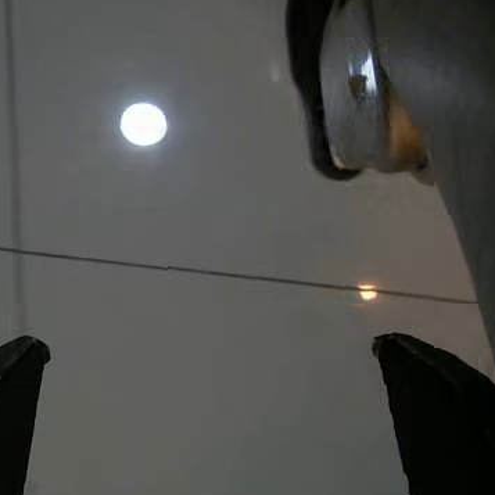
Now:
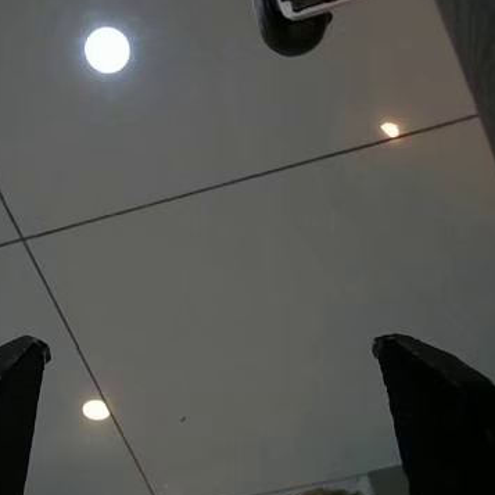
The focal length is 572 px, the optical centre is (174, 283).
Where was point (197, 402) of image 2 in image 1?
[111, 469]
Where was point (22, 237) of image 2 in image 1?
[19, 250]
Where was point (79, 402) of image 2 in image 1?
hidden
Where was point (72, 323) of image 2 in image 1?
hidden
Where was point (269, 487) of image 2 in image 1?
out of view
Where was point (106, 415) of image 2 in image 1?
hidden
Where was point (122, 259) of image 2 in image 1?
[100, 306]
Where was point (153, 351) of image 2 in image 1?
[91, 403]
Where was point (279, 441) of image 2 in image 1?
out of view
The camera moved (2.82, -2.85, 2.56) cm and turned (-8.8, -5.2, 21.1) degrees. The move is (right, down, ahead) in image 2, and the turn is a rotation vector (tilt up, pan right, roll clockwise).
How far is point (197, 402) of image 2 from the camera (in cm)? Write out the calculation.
In image 1: (111, 469)
Lens distortion: small
Corrected for the turn = (111, 469) rotated by (8.8, 5.2, -21.1) degrees = (216, 378)
Disparity in y = 378 - 402 = -24 px
Pixels from centre = 378 - 283 = 95 px
Depth = (focal length * move down - pixels from centre * move ahead) / disparity = (572 * (-2.85) - 95 * 2.56) / (-24) = (-1630.2 - 243.2) / (-24) = -1873.4 / (-24) = 78.1 cm
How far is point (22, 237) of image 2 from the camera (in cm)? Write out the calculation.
In image 1: (19, 250)
Lens distortion: small
Corrected for the turn = (19, 250) rotated by (8.8, 5.2, -21.1) degrees = (53, 213)
Disparity in x = 53 - 22 = 31 px
Pixels from centre = 53 - 174 = -121 px
Depth = (focal length * move right - pixels from centre * move ahead) / disparity = (572 * 2.82 - (-121) * 2.56) / 31 = (1613.04 - (-309.76)) / 31 = 1922.8 / 31 = 62.0 cm
